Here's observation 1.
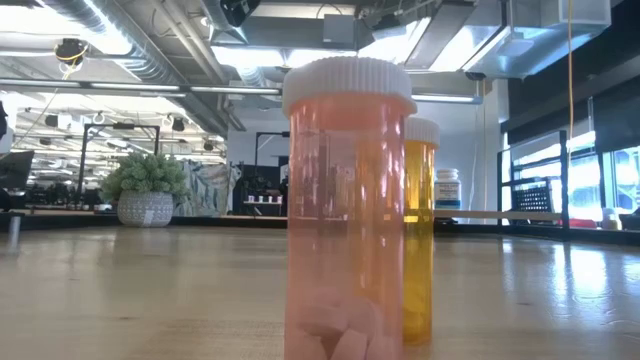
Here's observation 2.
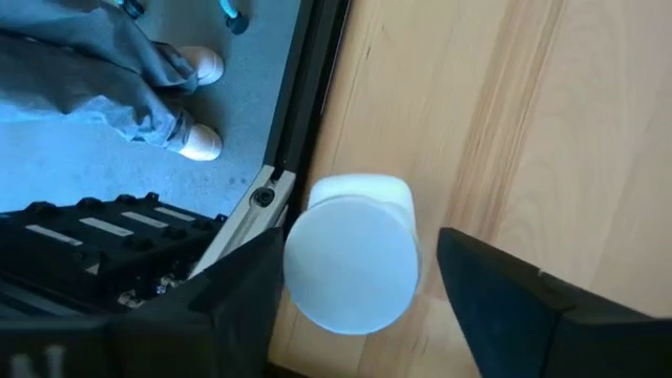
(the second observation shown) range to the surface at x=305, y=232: 0.087 meters
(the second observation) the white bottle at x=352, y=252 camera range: 0.085 meters
